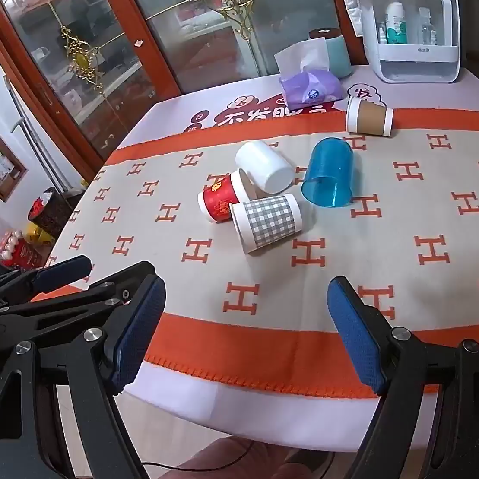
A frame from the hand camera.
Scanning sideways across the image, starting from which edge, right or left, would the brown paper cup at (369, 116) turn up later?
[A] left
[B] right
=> A
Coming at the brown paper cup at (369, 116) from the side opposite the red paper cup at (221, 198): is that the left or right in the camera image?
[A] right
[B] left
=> A
